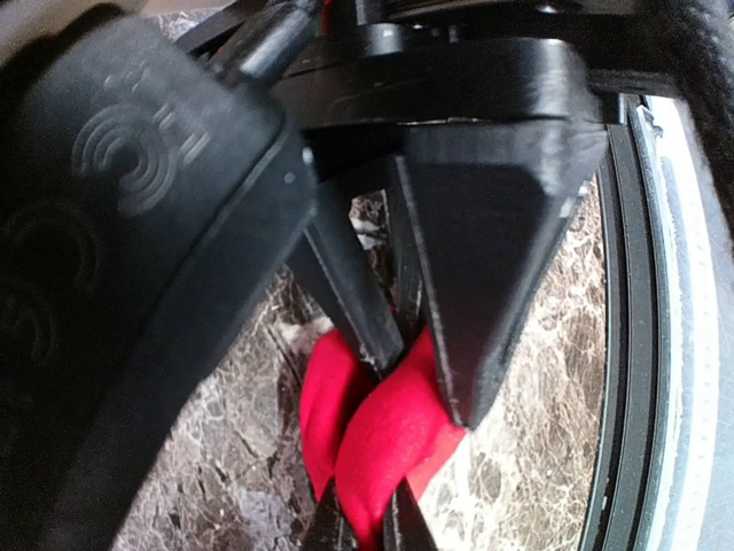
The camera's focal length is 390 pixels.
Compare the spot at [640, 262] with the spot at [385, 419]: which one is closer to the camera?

The spot at [385, 419].

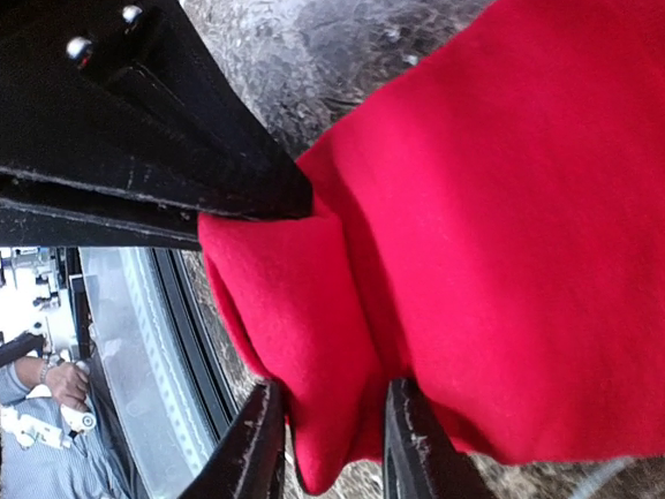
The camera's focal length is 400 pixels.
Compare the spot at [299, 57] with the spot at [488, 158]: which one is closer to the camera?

The spot at [488, 158].

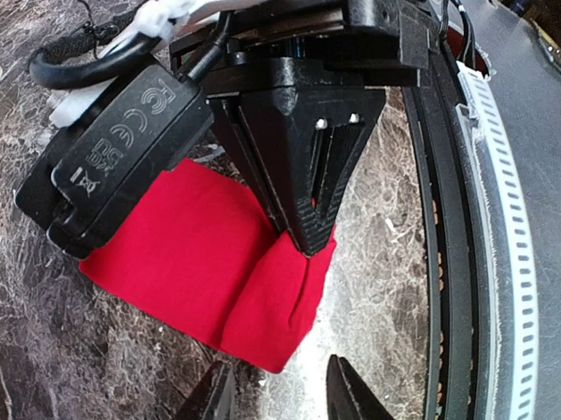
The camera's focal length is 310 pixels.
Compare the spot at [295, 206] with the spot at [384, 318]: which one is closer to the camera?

The spot at [295, 206].

